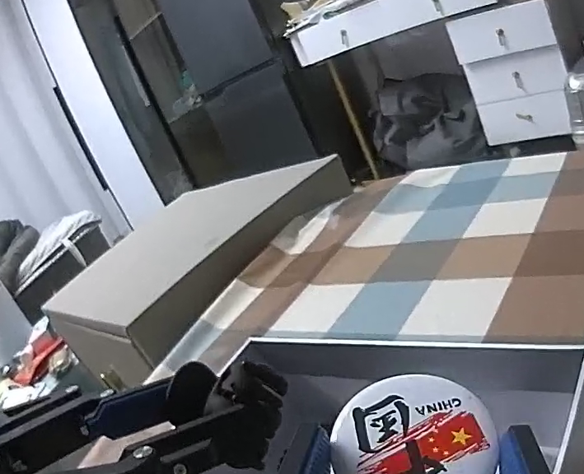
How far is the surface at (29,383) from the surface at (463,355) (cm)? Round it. 96 cm
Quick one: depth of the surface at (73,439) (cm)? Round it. 20 cm
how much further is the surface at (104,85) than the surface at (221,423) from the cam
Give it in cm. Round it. 259 cm
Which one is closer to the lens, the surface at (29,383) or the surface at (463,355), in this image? the surface at (463,355)
